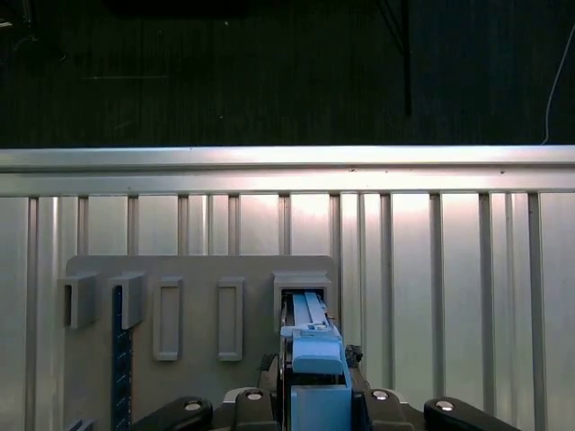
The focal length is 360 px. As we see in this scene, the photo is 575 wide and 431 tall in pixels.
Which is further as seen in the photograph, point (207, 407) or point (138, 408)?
point (138, 408)

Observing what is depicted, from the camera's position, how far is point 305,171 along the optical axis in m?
0.28

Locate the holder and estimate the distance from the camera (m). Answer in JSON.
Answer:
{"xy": [198, 269], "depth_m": 0.269}

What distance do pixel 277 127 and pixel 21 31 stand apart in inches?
33.17

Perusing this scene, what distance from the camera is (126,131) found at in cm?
108.1

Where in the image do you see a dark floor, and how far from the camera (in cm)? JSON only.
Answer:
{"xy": [269, 72], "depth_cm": 109.4}

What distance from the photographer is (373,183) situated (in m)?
0.28

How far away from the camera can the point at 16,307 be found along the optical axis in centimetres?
27.3

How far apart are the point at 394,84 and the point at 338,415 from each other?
114.8 centimetres

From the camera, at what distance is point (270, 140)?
1.09 metres

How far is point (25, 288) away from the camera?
10.77 inches

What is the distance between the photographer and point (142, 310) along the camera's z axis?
264mm

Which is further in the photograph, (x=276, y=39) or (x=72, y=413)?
(x=276, y=39)

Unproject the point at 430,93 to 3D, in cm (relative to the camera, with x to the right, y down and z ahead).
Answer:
(45.4, -39.8, 111.2)

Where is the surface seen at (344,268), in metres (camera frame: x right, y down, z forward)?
(0.046, 0.037, 0.279)

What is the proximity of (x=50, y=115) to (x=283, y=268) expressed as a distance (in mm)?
1143

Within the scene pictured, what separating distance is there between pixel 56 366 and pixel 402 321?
10.65 inches

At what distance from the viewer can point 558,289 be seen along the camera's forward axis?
0.28 meters

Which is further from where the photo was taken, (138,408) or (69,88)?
(69,88)
